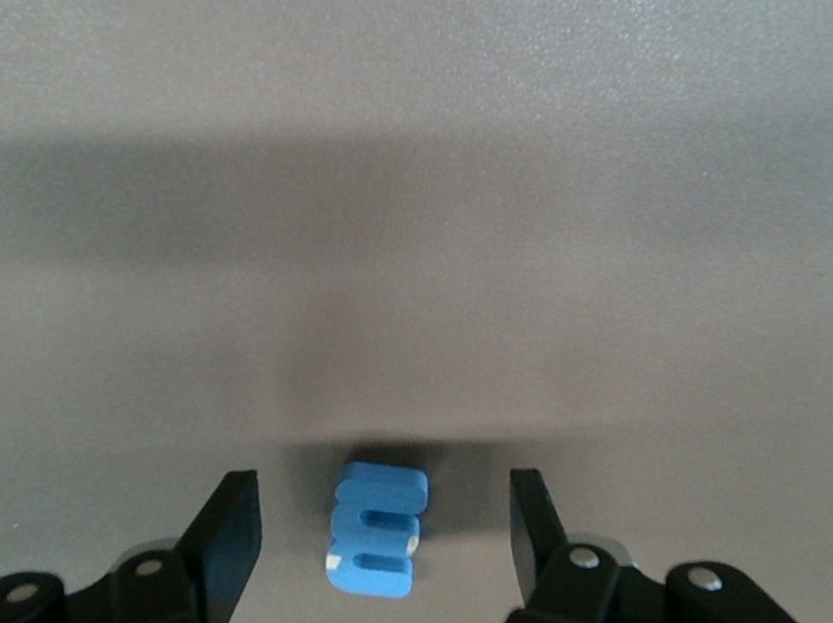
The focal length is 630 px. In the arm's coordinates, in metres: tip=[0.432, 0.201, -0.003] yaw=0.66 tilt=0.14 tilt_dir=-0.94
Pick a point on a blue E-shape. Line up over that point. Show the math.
Blue E-shape: at (376, 530)
Where the gripper would land: (383, 496)
Error right in the image: about -0.001 m
Error up in the image: about -0.003 m
Image right, in the arm's axes = (cos(yaw), sin(yaw)) = (cos(0.66), sin(0.66)) = (0.790, 0.613)
Image up, in the arm's axes = (-sin(yaw), cos(yaw)) = (-0.613, 0.790)
Move = error right * image right + error up * image up = -0.001 * (0.790, 0.613) + (-0.003) * (-0.613, 0.790) = (0.001, -0.003) m
Goal = tip + move = (0.432, 0.201) + (0.001, -0.003) = (0.433, 0.198) m
Length of the move = sqrt(0.001^2 + (-0.003)^2) = 0.003 m
Lined up to begin with (within 0.02 m)? 0.003 < 0.02, so yes
